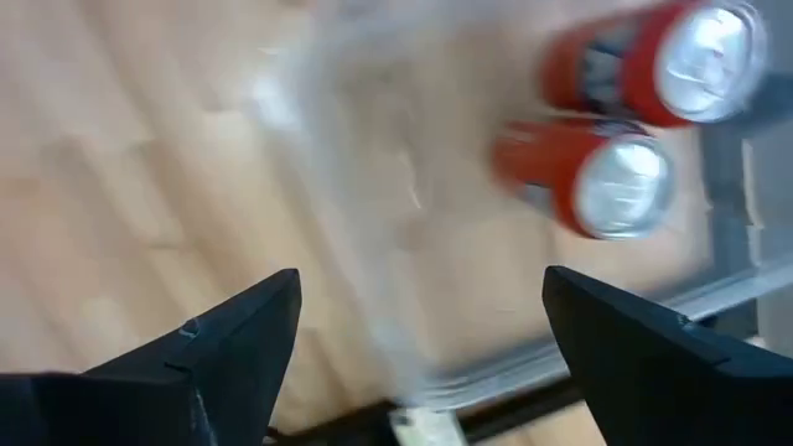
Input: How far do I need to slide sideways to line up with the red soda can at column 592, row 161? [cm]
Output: Right 8.3 cm.
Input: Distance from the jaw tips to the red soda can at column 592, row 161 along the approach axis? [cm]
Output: 9.2 cm.
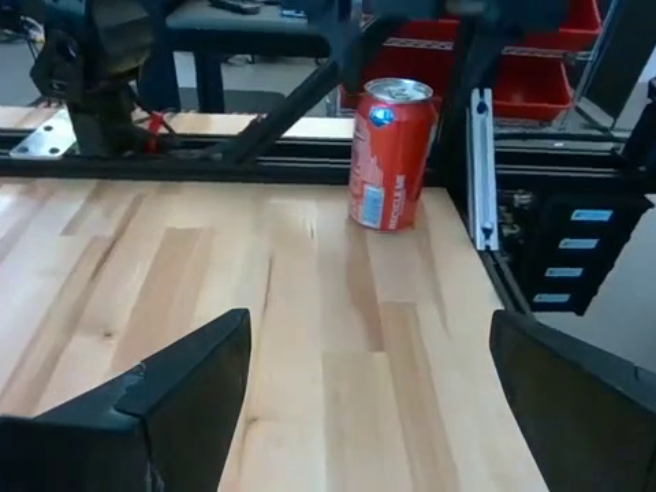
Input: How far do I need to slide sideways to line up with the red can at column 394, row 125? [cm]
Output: Right 3.5 cm.
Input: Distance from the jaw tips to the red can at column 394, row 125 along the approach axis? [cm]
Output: 25.3 cm.
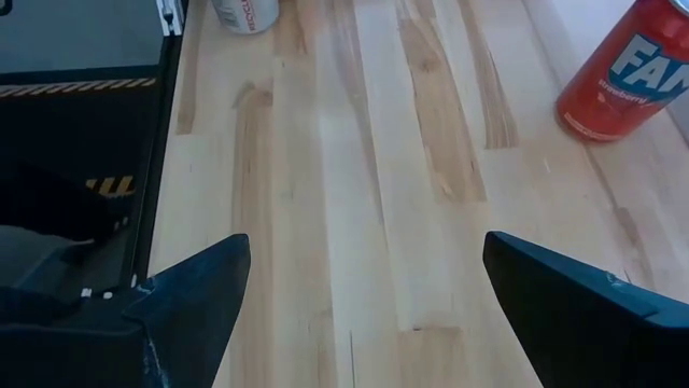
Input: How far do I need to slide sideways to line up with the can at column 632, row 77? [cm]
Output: Right 19.0 cm.
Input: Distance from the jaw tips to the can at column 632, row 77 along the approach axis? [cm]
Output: 15.8 cm.
